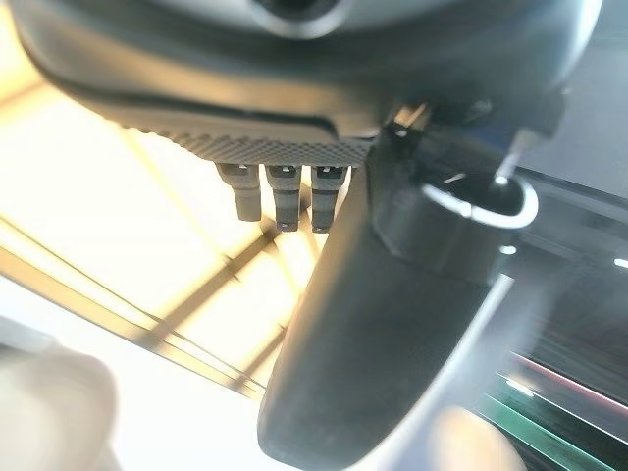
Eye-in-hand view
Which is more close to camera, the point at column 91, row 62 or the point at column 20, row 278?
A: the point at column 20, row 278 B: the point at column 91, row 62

B

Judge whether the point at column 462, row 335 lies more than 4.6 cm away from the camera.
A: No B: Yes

B

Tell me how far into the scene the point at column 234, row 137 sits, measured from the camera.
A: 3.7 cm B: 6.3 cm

B

